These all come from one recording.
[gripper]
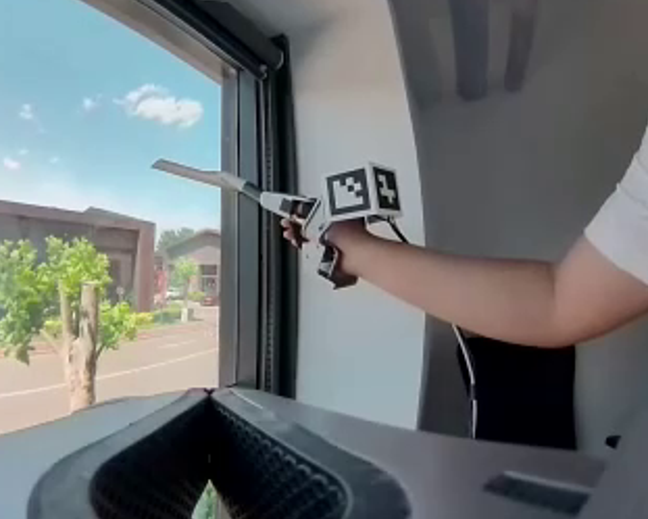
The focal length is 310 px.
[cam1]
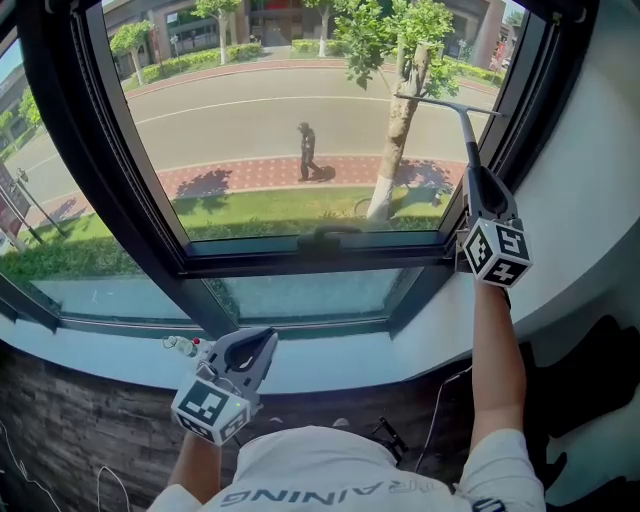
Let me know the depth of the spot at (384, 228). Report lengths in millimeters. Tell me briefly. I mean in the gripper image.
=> Roughly 643 mm from the viewpoint.
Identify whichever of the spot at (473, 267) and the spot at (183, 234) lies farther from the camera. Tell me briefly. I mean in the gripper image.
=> the spot at (183, 234)
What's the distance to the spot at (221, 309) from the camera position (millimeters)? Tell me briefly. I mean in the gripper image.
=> Around 687 mm.
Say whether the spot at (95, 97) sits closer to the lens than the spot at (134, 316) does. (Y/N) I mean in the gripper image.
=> Y
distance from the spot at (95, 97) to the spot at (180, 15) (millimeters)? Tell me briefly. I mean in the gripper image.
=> About 222 mm.
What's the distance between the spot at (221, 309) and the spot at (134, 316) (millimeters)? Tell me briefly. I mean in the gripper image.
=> Roughly 251 mm in a straight line.
